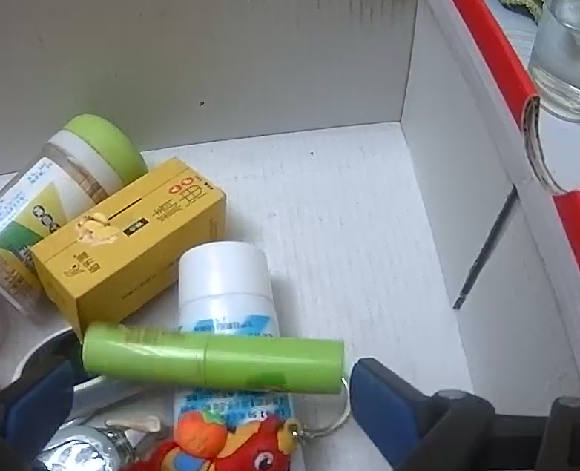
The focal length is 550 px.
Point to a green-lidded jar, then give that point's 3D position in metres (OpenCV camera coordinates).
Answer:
(54,192), at (-0.089, -0.017, 0.196)

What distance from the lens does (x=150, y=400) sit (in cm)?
18.9

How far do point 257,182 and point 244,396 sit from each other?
4.43 inches

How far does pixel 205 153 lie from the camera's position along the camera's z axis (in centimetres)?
25.8

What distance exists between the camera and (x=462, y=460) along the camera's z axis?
0.074m

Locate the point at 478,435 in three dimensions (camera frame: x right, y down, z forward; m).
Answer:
(0.031, 0.032, 0.083)

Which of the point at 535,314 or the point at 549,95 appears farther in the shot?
the point at 549,95

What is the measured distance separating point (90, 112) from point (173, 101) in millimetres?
38

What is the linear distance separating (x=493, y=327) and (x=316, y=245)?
0.086 meters

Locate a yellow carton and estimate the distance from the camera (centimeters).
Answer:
(129, 242), 18.9 centimeters

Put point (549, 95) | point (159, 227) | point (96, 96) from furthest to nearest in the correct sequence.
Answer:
point (549, 95) → point (96, 96) → point (159, 227)

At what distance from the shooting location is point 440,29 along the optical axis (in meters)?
0.185

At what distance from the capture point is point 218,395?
0.164m

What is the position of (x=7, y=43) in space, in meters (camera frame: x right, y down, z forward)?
(-0.112, -0.079, 0.193)

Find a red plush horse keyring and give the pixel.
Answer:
[217,461]

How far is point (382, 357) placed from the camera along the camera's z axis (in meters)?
0.207

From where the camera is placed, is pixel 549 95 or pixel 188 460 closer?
pixel 188 460

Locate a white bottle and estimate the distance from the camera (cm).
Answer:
(225, 294), 18.6 cm

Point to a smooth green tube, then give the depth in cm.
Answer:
[215,359], 15.9 cm

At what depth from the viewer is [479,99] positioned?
0.519 feet

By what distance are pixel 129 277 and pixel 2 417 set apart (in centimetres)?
9.8

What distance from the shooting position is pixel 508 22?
313 mm
